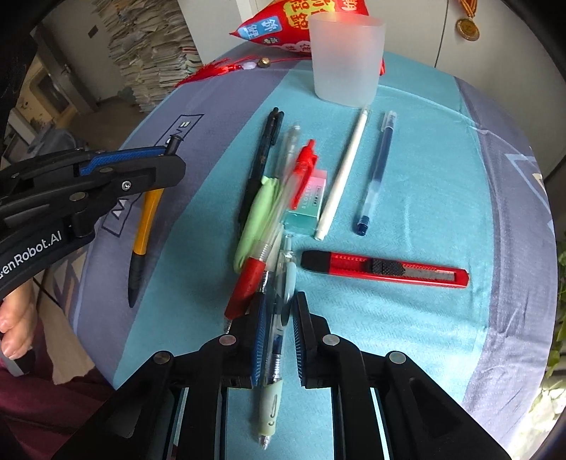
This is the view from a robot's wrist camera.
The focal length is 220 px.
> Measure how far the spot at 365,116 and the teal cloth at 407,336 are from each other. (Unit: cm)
approximately 18.7 cm
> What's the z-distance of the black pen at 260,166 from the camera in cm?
approximately 16.0 cm
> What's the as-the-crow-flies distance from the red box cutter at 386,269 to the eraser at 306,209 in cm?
approximately 6.2 cm
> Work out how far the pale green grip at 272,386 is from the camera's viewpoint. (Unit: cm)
approximately 10.5 cm
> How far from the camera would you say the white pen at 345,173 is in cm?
approximately 14.9 cm
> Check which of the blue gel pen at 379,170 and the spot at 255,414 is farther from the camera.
the blue gel pen at 379,170
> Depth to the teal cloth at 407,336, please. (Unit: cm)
approximately 10.6 cm
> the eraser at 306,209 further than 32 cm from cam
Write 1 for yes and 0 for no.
0
